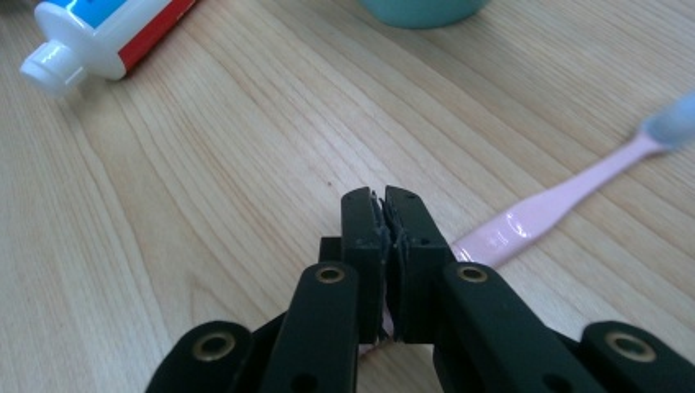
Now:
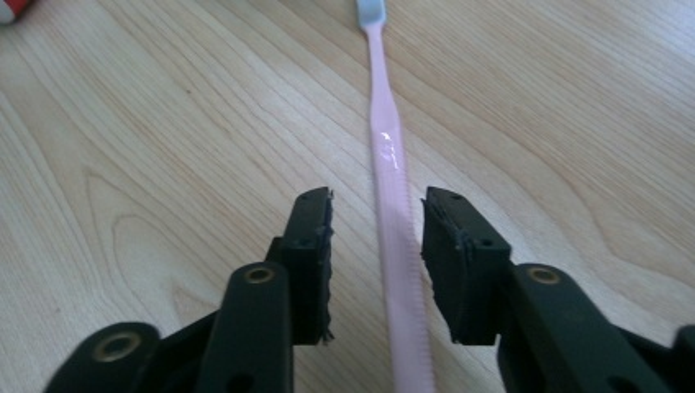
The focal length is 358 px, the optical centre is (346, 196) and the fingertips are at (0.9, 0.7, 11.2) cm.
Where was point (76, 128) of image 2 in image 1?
[182, 217]
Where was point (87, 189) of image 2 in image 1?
[191, 305]
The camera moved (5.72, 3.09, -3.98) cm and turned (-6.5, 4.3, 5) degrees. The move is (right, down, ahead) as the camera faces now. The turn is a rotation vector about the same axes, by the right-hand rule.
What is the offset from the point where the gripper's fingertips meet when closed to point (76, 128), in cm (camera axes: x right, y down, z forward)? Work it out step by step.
Same point in image 1: (182, 217)
Lens distortion: small
Without the rotation = (182, 217) rotated by (6.5, -4.3, -5) degrees = (150, 192)
Disparity in x = 150 − 76 = 74 px
Pixels from centre = 150 − 346 = -196 px
Depth = (focal length × move right − pixels from centre × move ahead) / disparity = (358 × 5.72 − (-196) × (-3.98)) / 74 = (2047.76 − 780.08) / 74 = 1267.68 / 74 = 17.1 cm
Right of the camera ≈ -13.1 cm
Down from the camera ≈ -3.3 cm
From the fingertips = (right, down, depth) − fingertips = (-13.1, -3.3, 17.1) − (0.9, 0.7, 11.2) = (-14.0, -4.0, 5.9) cm
Between the fingers? no
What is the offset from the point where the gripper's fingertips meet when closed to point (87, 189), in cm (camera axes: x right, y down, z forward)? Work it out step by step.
Same point in image 1: (191, 305)
Lens distortion: small
Without the rotation = (191, 305) rotated by (6.5, -4.3, -5) degrees = (172, 279)
Disparity in y = 279 − 189 = 90 px
Pixels from centre = 279 − 196 = 83 px
Depth = (focal length × move down − pixels from centre × move ahead) / disparity = (358 × 3.09 − 83 × (-3.98)) / 90 = (1106.22 − (-330.34)) / 90 = 1436.56 / 90 = 16.0 cm
Right of the camera = (x − centre x) × depth / focal length = (87 − 346) × 16.0 / 358 = -11.6 cm
Down from the camera = (y − centre y) × depth / focal length = (189 − 196) × 16.0 / 358 = -0.3 cm
From the fingertips = (right, down, depth) − fingertips = (-11.6, -0.3, 16.0) − (0.9, 0.7, 11.2) = (-12.5, -1.0, 4.8) cm
Between the fingers? no
